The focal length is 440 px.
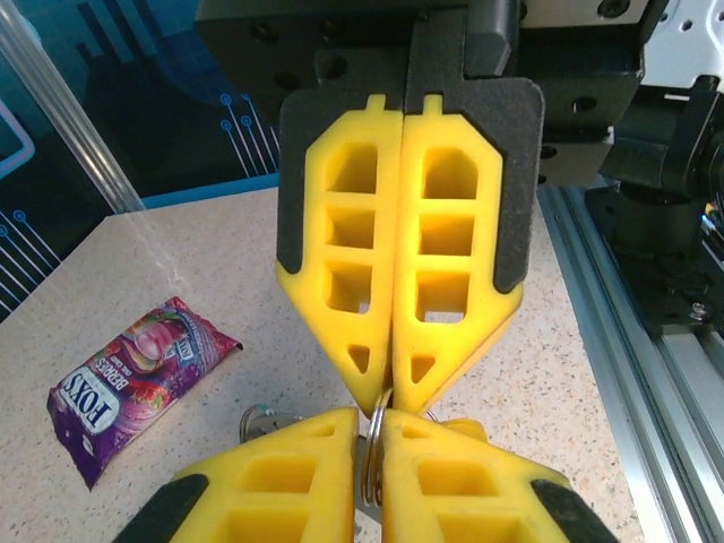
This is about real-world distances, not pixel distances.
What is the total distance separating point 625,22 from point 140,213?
0.795 m

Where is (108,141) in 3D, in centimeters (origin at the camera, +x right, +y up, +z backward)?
(-44.5, 22.6, -76.4)

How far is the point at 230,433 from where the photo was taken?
0.360 meters

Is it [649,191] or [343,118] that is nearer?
[343,118]

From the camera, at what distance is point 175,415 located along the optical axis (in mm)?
389

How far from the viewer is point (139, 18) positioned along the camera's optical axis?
0.625 m

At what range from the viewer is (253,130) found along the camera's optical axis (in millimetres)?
715

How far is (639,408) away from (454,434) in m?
0.287

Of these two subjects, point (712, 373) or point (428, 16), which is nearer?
point (428, 16)

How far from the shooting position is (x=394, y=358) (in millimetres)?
88

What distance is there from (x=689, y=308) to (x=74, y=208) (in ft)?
2.768

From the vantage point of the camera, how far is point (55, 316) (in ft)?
1.861

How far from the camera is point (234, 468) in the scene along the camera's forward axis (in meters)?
0.067

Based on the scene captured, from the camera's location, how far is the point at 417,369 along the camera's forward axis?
0.090 meters

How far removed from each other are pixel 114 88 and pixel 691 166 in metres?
0.772

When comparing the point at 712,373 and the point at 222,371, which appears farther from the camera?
the point at 222,371

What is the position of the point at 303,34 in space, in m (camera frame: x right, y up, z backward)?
(-0.013, 0.052, -0.095)
